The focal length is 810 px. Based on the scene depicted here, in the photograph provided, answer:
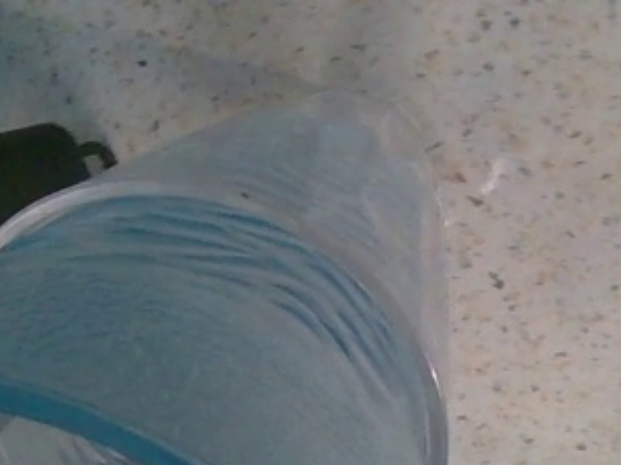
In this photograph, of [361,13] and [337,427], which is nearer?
[337,427]

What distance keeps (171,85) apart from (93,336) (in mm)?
202

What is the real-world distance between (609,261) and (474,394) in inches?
2.51

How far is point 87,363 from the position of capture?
0.235 feet

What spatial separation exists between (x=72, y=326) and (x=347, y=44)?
0.185 m

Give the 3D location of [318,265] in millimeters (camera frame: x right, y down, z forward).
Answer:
(1, 5, 117)

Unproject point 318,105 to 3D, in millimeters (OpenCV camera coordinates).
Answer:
(3, -37, 240)

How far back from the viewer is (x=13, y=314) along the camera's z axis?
0.258 ft

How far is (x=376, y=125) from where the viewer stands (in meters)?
0.233

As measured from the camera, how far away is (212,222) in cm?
11.7

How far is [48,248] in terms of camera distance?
100mm

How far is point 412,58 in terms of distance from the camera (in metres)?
0.242

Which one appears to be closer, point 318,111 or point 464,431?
point 318,111

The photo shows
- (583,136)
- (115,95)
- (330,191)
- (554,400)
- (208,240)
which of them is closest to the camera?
(208,240)

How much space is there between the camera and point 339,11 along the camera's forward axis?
0.246 m

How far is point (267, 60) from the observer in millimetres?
257

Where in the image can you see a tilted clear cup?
[214,365]
